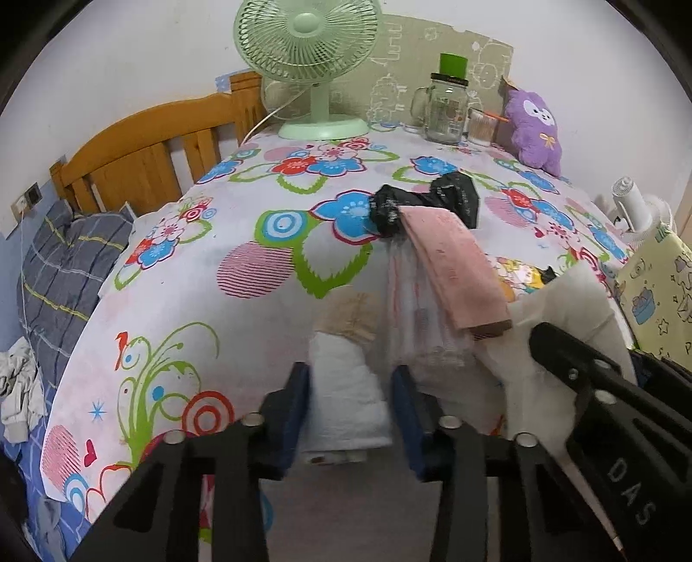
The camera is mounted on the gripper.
> How far is the point at <576, 285> from me, looking through this camera?
3 in.
> How far from the point at <163, 353> is the point at <215, 205>?
Just about 7 in.
> I'd like the distance from the camera to the point at <203, 398>.
Depth: 5 in.
> does the point at <382, 310> sit further than 8.6 in away from the lens
no
> What's the distance to the point at <415, 372> from the camera position?
5 in, roughly.
> Can you tell how far the point at <151, 199> is from the camera?
It's roughly 24 in from the lens.
> The point at <215, 205>: less than 5 in from camera?
no
> quick q: the point at <163, 353> under 4 in from the cam?
no
